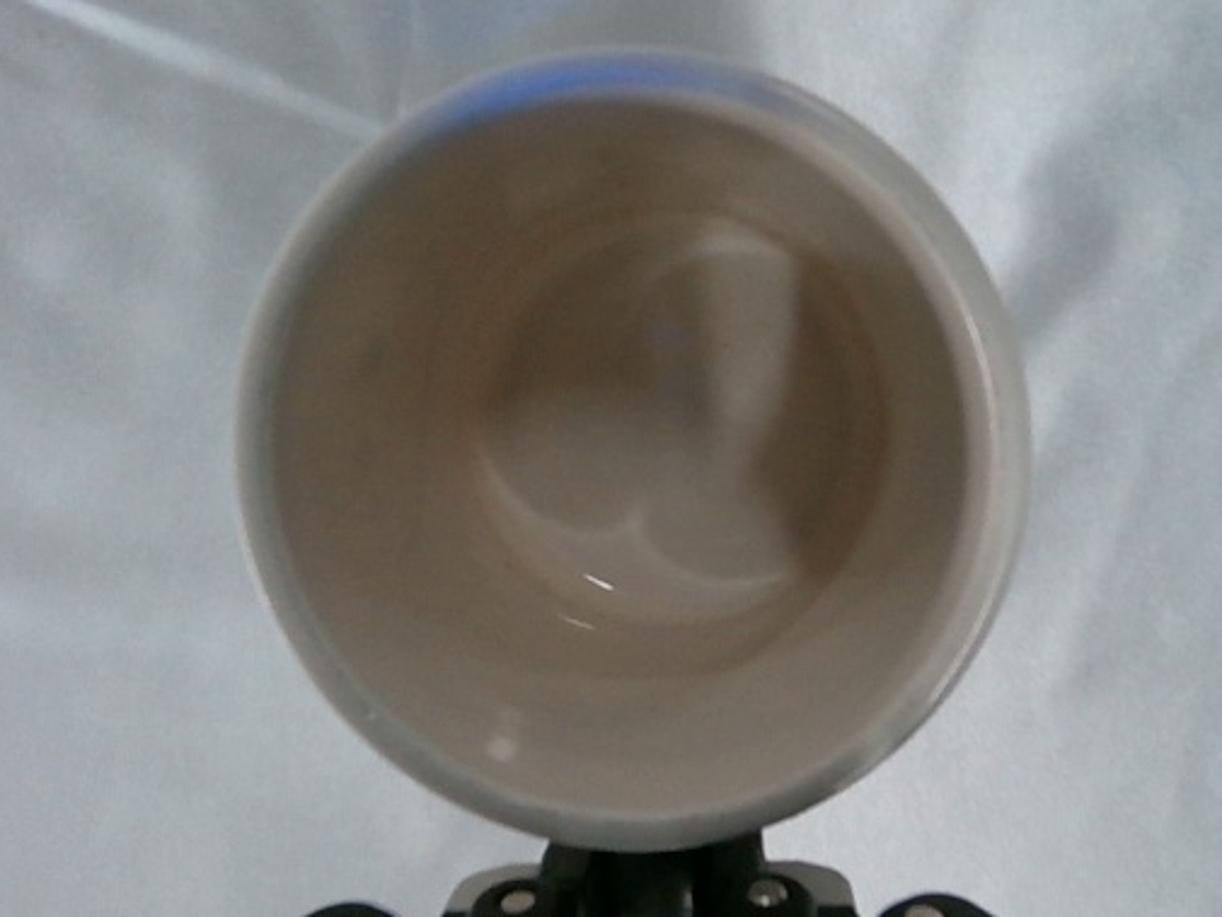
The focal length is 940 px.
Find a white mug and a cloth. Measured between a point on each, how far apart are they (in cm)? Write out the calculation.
White mug: pixel (632, 427), depth ≈ 19.4 cm
Cloth: pixel (1196, 117), depth ≈ 23.8 cm
Gap across the image ≈ 16.2 cm
Depth gap = 23.8 - 19.4 = 4.4 cm
Distance = √(gap across the image² + depth gap²) = √(16.2² + 4.4²) = 16.8 cm
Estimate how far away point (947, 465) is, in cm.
14.7
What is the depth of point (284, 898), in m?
0.245
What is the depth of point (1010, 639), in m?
0.250
